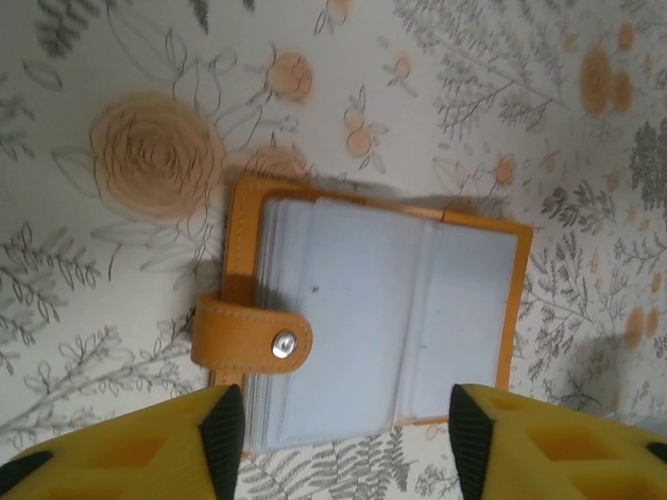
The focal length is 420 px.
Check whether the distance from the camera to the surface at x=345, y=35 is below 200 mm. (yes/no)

yes

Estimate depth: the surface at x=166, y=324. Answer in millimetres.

139

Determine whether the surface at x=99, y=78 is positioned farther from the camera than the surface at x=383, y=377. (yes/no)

no

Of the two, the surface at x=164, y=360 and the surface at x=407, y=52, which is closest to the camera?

surface at x=164, y=360

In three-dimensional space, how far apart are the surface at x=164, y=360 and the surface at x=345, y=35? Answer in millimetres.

142

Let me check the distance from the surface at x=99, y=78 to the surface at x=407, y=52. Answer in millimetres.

126

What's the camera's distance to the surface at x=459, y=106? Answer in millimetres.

208

